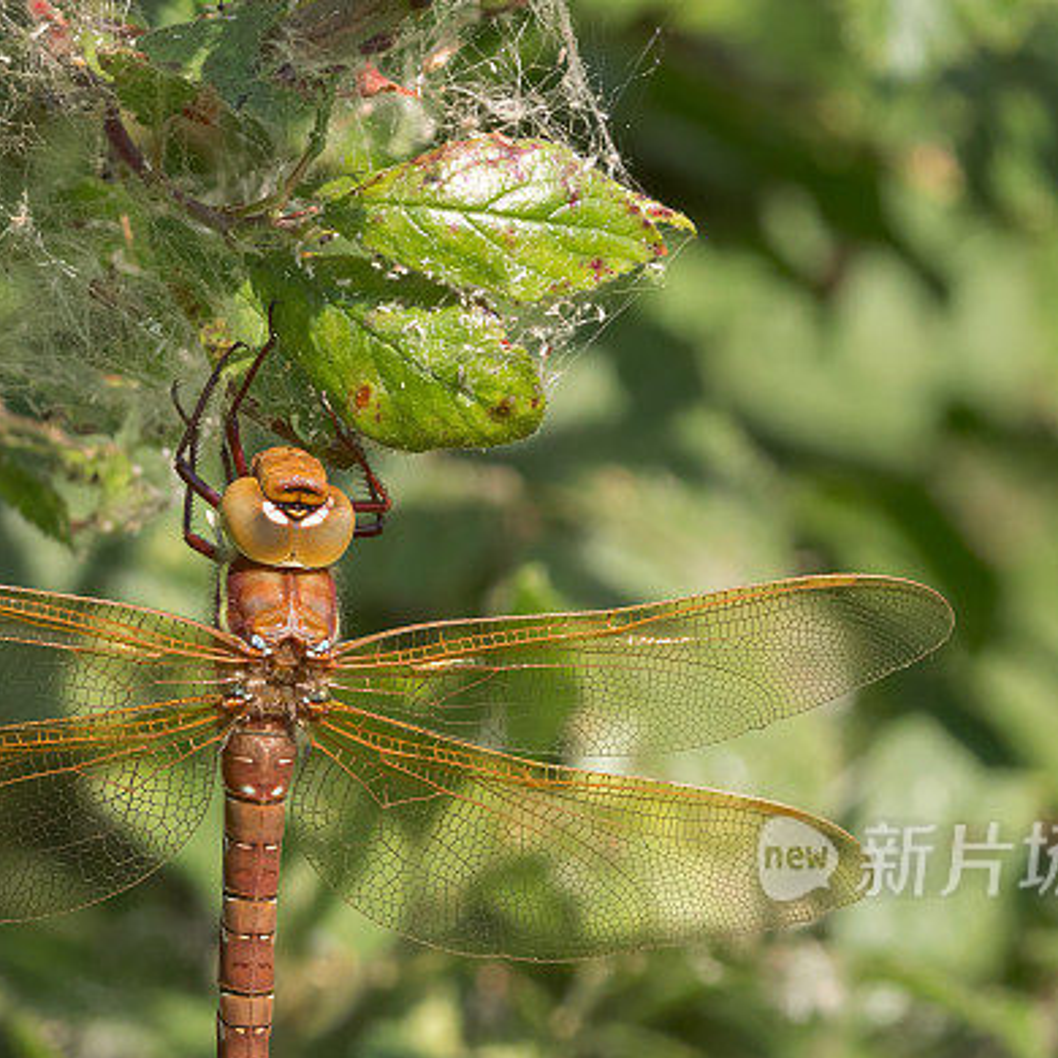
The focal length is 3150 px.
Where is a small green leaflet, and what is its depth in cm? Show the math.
Location: (505, 218)
Edge pixels: (326, 204), (690, 231)
Apparent size = sqrt((690 - 326)**2 + (231 - 204)**2) = 365 px
Real size ~ 2.4 cm
Distance from the camera = focal length * real size / apparent size = 3150 * 2.4 / 365 = 20.7 cm
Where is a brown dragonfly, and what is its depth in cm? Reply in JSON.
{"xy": [278, 731], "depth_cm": 26.2}
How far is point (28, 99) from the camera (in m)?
0.215
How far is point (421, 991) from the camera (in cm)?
30.1
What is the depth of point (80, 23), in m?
0.210
